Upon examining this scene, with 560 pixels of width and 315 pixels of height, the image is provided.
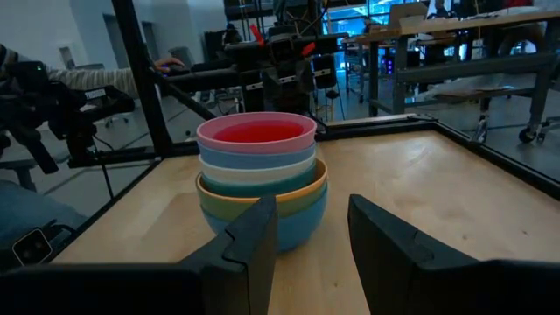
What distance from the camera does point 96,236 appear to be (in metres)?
0.454

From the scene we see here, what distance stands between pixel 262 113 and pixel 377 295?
0.363m

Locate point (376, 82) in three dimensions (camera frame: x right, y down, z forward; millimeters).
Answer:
(959, -788, 2922)

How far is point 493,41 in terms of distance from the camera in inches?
100.85

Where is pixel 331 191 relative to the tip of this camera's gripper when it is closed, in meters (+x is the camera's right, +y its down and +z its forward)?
(0.073, 0.037, 0.389)

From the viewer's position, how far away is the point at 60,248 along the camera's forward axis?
16.78 inches

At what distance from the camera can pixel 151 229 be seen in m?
0.453

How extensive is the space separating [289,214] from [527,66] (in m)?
2.891

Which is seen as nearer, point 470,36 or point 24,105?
point 24,105

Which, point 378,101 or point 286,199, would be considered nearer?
point 286,199

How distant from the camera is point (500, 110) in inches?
129.85

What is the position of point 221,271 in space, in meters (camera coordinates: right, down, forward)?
(-0.011, 0.020, 0.050)

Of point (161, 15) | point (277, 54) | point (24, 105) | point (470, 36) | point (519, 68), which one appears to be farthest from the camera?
point (161, 15)

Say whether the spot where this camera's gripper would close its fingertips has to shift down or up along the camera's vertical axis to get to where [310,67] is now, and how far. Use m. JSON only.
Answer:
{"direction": "up", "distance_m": 0.201}

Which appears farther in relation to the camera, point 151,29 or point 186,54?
point 151,29

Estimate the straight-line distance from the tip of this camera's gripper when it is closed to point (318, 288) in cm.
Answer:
23.0

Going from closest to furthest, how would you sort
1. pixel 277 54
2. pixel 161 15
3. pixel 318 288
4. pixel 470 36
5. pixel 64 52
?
pixel 318 288, pixel 277 54, pixel 470 36, pixel 64 52, pixel 161 15

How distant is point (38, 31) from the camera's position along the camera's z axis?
171.51 inches

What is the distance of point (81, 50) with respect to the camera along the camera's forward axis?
488.6 centimetres

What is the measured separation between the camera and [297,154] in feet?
1.029

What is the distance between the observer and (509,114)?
3189mm

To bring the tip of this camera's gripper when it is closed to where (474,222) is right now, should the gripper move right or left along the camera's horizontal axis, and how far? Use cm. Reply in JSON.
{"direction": "right", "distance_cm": 24.1}

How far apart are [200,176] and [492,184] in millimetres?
452

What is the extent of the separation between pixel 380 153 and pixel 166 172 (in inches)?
19.59

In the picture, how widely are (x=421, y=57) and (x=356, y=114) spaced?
5.533 ft

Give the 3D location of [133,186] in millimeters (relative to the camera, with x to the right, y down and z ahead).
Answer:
(-330, 60, 625)

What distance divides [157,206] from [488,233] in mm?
517
